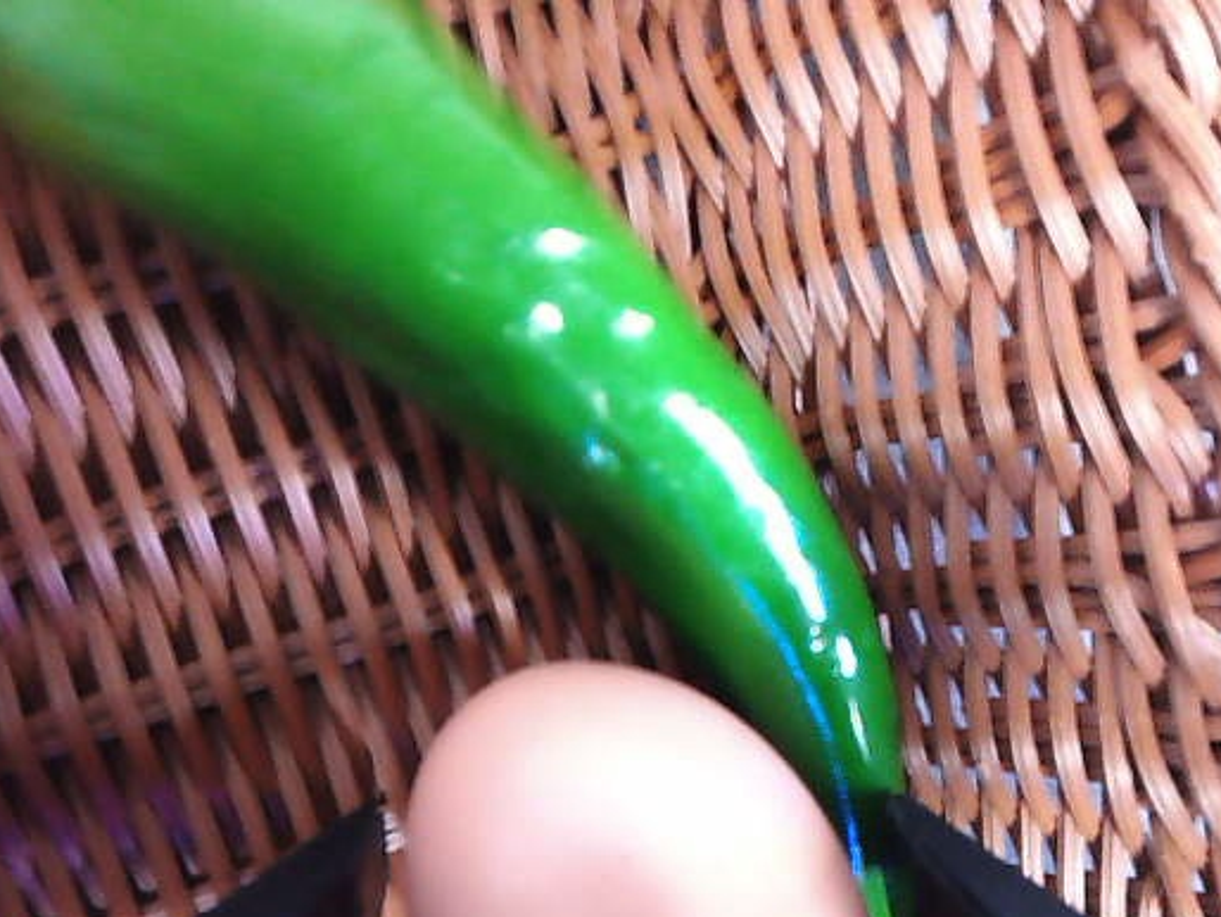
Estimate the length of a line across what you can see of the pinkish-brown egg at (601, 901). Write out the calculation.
Real span ≈ 4.6 cm
Edge pixels: (407, 901), (858, 901)
Apparent span = 858 − 407 = 451 px
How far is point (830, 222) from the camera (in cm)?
12.5
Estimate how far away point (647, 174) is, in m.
0.132
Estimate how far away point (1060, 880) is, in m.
0.133
